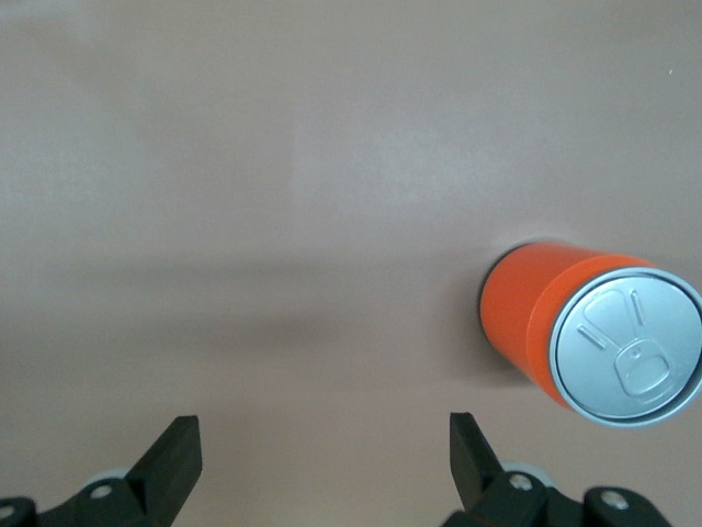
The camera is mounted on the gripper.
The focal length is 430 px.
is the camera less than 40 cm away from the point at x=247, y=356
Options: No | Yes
No
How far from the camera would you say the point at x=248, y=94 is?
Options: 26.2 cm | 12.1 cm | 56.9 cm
56.9 cm
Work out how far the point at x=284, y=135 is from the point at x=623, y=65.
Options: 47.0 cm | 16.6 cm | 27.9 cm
47.0 cm
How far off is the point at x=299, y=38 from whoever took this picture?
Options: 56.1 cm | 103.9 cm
56.1 cm
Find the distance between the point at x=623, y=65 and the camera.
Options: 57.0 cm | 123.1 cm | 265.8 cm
57.0 cm
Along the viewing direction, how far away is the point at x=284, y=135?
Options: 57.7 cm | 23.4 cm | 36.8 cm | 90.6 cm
57.7 cm
